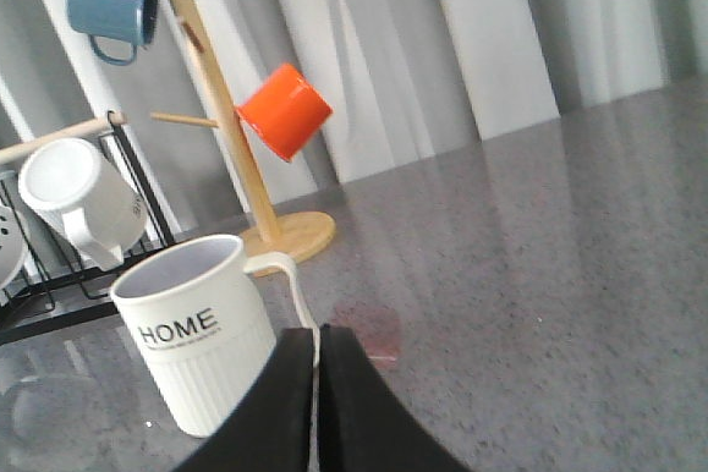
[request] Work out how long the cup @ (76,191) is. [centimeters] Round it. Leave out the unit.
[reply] 12
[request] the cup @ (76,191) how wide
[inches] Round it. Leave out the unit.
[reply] 3
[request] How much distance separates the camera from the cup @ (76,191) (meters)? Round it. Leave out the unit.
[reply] 0.52
